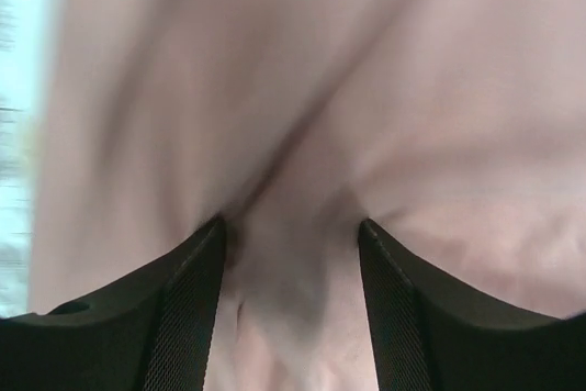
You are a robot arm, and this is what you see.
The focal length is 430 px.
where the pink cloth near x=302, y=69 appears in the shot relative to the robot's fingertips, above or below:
above
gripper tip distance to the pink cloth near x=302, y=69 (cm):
6
